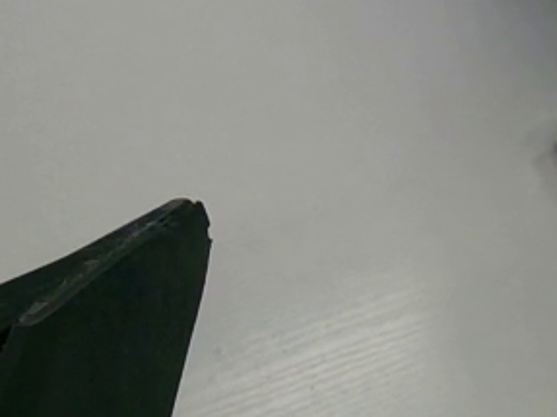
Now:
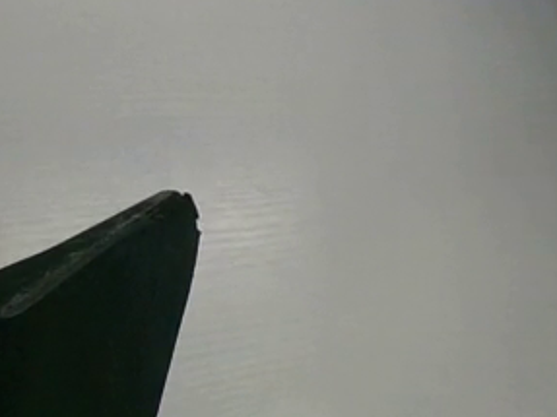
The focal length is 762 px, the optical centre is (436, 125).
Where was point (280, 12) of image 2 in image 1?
[327, 108]
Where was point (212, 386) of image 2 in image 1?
[352, 408]
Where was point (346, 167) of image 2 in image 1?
[417, 212]
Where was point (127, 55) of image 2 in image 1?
[218, 174]
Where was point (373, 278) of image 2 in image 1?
[466, 294]
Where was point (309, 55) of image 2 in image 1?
[360, 133]
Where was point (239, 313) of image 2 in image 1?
[359, 346]
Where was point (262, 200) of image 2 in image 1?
[353, 255]
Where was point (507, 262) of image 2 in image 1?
out of view
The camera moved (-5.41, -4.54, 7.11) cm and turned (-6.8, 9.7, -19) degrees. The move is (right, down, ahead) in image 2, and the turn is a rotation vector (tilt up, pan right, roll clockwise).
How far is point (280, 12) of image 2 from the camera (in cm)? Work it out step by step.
Same point in image 1: (327, 108)
Lens distortion: small
Corrected for the turn = (327, 108) rotated by (6.8, -9.7, 19) degrees = (218, -43)
Disparity in x = 218 − 280 = -62 px
Pixels from centre = 218 − 436 = -218 px
Depth = (focal length × move right − pixels from centre × move ahead) ÷ disparity = (762 × (-5.41) − (-218) × 7.11) ÷ (-62) = (-4122.42 − (-1549.98)) ÷ (-62) = -2572.44 ÷ (-62) = 41.5 cm
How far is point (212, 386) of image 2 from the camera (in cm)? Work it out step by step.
Same point in image 1: (352, 408)
Lens distortion: small
Corrected for the turn = (352, 408) rotated by (6.8, -9.7, 19) degrees = (150, 256)
Disparity in y = 256 − 386 = -130 px
Pixels from centre = 256 − 125 = 131 px
Depth = (focal length × move down − pixels from centre × move ahead) ÷ disparity = (762 × (-4.54) − 131 × 7.11) ÷ (-130) = (-3459.48 − 931.41) ÷ (-130) = -4390.89 ÷ (-130) = 33.8 cm
